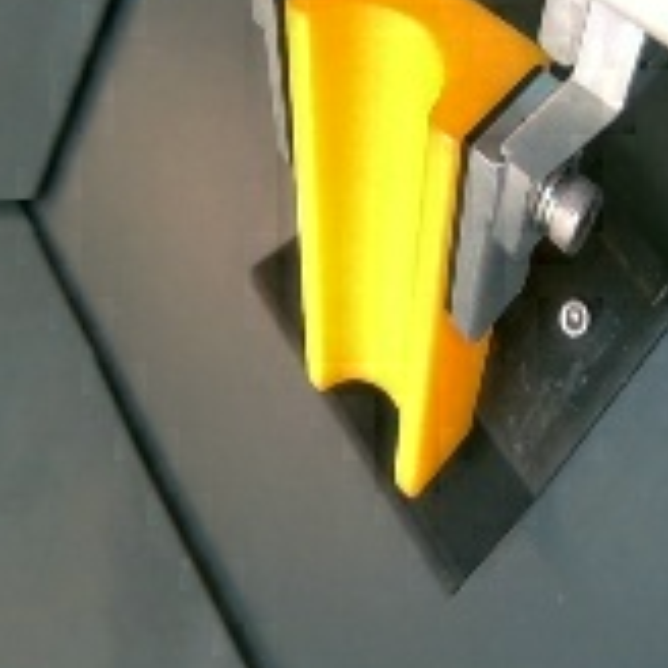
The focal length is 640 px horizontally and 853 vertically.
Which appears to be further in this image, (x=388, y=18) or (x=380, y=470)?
(x=380, y=470)

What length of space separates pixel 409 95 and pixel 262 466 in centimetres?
18.9

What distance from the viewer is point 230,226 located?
309mm

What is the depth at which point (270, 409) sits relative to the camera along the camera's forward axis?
298mm

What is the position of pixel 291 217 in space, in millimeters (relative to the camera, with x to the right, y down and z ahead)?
(-19, -39, 288)

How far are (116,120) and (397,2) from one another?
0.845 feet

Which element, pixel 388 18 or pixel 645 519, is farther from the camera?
pixel 645 519

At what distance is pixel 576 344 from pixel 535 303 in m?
0.017

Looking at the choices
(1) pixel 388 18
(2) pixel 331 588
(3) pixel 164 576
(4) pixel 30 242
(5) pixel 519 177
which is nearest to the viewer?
(5) pixel 519 177

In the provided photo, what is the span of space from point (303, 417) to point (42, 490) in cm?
14.8

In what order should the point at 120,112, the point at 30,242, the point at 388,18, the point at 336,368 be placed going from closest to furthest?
the point at 388,18, the point at 336,368, the point at 120,112, the point at 30,242

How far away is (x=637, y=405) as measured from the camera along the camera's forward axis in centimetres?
20.7

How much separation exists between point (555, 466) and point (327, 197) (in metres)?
0.113

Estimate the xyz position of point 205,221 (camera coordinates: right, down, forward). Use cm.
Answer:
(-6.3, -4.2, 31.8)

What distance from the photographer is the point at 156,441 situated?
344 millimetres

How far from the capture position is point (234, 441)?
0.312 m

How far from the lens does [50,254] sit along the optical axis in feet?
1.289

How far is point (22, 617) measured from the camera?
0.311 metres

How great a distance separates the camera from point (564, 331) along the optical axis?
0.680ft

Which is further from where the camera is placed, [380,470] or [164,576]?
[164,576]

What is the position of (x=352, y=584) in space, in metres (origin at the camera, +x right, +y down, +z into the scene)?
(0.008, 0.081, 0.275)

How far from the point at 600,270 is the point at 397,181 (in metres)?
0.088

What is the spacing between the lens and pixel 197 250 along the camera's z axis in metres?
0.322
